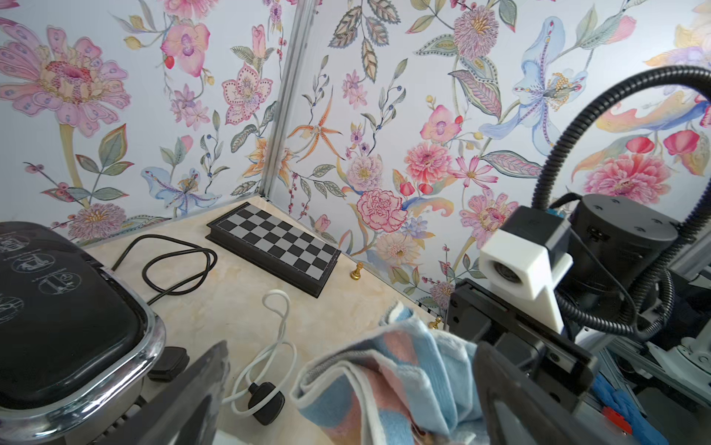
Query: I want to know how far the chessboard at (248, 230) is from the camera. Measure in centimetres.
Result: 64.5 centimetres.
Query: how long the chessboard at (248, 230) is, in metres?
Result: 0.317 metres.
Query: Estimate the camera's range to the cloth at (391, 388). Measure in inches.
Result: 5.3 inches.
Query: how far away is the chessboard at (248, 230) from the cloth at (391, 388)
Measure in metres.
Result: 0.589 metres.
